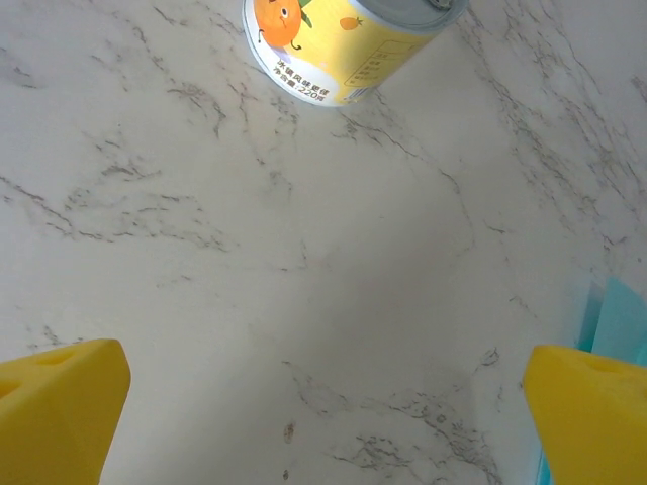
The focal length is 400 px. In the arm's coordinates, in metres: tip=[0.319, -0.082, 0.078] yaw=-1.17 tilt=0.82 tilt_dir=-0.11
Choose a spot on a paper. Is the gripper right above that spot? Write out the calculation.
Paper: pixel (617, 318)
Spot straight below the gripper: (246, 342)
Offset right in the image ~ 0.244 m
Offset up in the image ~ 0.009 m
Image right, in the arm's axes = (cos(yaw), sin(yaw)) = (cos(-1.17), sin(-1.17)) = (0.390, -0.921)
Image up, in the arm's axes = (-sin(yaw), cos(yaw)) = (0.921, 0.390)
Move = offset right * image right + offset up * image up = 0.244 * (0.390, -0.921) + 0.009 * (0.921, 0.390) = (0.103, -0.221) m
Target = tip + move = (0.319, -0.082) + (0.103, -0.221) = (0.422, -0.303) m
Distance to move = sqrt(0.103**2 + (-0.221)**2) = 0.244 m
Lined up (within 0.02 m)? 0.244 >= 0.02, so no
